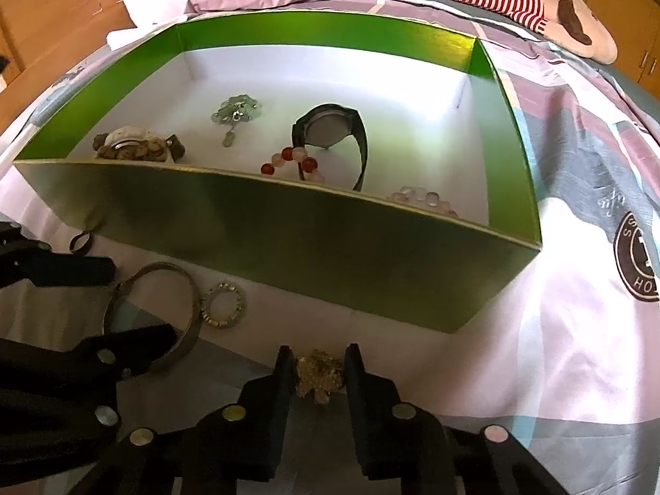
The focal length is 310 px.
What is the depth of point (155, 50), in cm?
19.1
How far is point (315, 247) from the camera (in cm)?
10.1
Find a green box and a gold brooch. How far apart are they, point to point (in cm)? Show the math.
Green box: at (274, 247), depth ≈ 10.9 cm
Gold brooch: at (321, 374), depth ≈ 11.6 cm
Offset across the image ≈ 5.2 cm
Depth offset = 11.6 - 10.9 = 0.7 cm
Total distance = sqrt(offset across the image^2 + depth offset^2) = sqrt(5.2^2 + 0.7^2) = 5.2 cm
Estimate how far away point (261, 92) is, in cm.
22.7
